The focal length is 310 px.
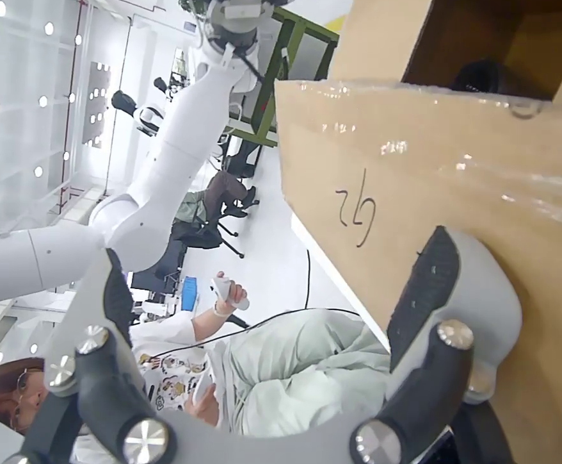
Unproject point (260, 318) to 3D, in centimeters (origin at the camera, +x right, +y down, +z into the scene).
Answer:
(-17.8, 65.3, 230.7)

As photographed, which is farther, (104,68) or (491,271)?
(104,68)

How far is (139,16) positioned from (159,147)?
6928 millimetres

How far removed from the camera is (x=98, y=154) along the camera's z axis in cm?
616.5

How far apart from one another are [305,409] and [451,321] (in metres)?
0.642

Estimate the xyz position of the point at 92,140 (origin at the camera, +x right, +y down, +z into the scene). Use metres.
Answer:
(-3.907, -1.880, 6.090)

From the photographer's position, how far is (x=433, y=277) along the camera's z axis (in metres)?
0.083

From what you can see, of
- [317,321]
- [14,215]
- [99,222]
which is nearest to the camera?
[99,222]

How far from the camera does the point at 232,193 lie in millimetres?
2883

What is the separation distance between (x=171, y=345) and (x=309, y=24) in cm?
152.5

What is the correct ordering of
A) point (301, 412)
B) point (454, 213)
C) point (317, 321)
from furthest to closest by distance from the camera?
point (317, 321)
point (301, 412)
point (454, 213)

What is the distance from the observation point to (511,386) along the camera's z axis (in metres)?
0.085

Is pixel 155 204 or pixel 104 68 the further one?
pixel 104 68

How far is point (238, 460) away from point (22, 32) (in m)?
6.901

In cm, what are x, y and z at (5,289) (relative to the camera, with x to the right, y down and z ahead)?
(-37.0, 7.6, 38.3)

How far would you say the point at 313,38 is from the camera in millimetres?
1560

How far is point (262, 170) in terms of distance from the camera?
10.182ft

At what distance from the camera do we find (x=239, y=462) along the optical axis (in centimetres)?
5.4

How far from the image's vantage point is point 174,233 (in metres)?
2.994

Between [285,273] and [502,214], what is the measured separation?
2039 millimetres

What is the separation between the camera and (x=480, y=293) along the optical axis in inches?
2.96

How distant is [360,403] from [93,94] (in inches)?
286.47
